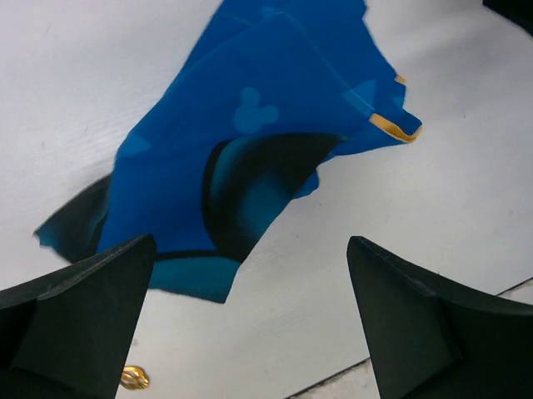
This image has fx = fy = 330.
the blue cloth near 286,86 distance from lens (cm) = 25.0
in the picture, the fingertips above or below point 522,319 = above
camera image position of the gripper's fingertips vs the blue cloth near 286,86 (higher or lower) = lower
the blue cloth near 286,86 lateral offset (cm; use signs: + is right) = +2.2
